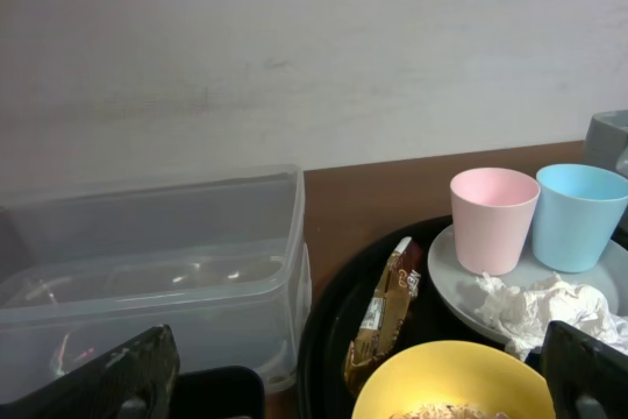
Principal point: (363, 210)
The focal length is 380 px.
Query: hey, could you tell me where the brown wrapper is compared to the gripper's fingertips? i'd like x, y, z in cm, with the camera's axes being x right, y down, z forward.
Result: (3.0, 3.5, 23.2)
